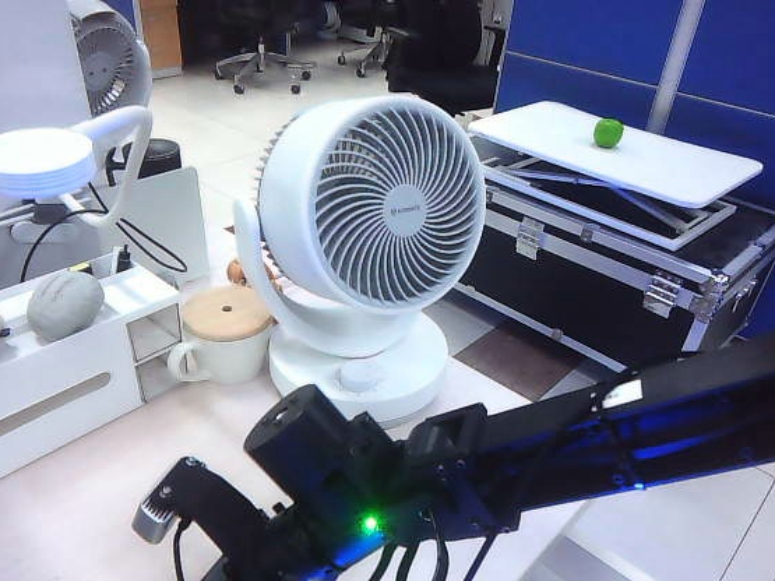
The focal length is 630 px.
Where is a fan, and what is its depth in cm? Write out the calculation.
Pixel: (369, 217)
Endpoints: (235, 218), (458, 277)
Size in pixels = √((458 − 235)² + (277 − 218)²) = 231 px
Physical size ≈ 22.6 cm
Distance = focal length × physical size / size in pixels = 630 × 22.6 / 231 = 61.6 cm
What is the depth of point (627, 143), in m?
1.898
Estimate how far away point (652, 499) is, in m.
1.563
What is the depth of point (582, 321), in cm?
185.6
